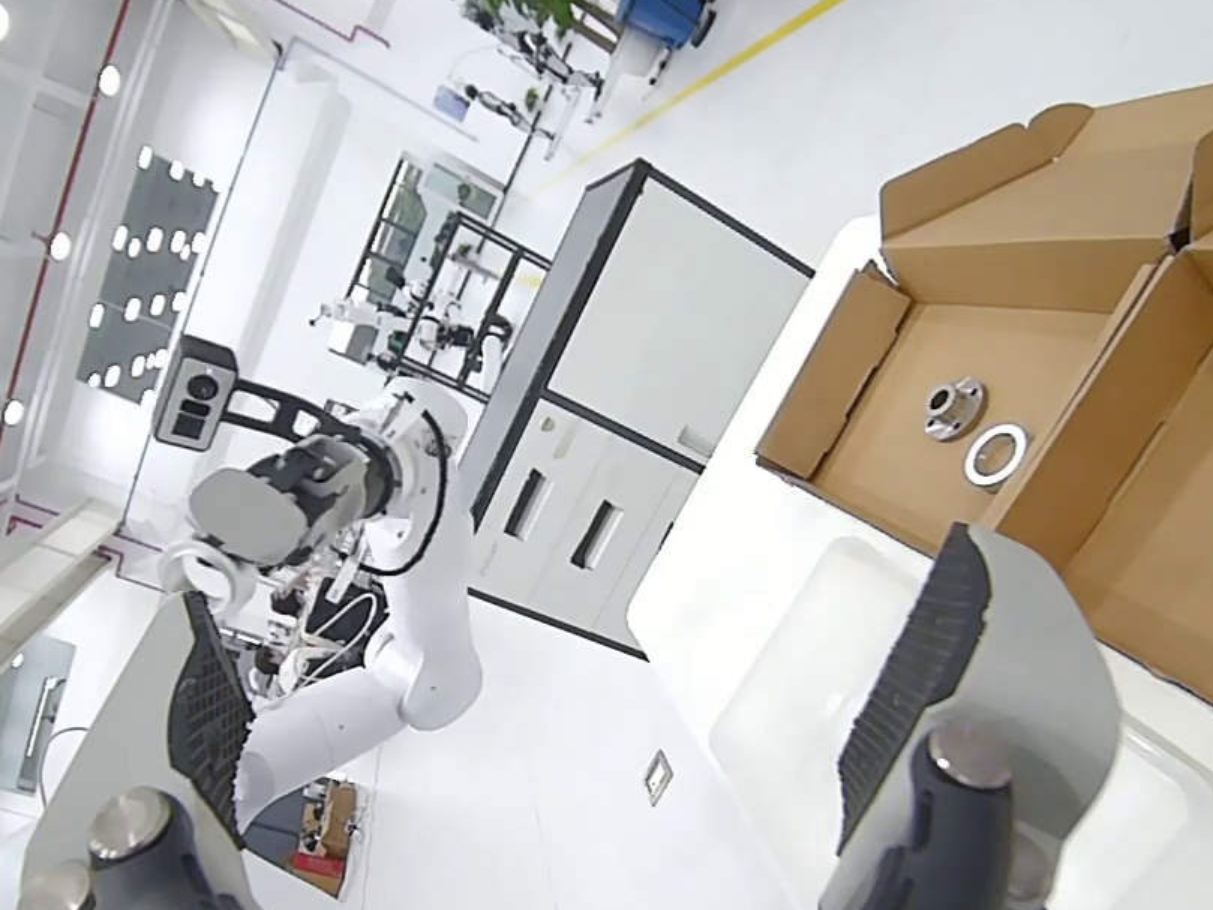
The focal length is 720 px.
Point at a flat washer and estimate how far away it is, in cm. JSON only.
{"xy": [997, 450], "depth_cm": 53.4}
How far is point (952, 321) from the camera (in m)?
0.64
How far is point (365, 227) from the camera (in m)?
5.64
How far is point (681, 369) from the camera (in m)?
1.17
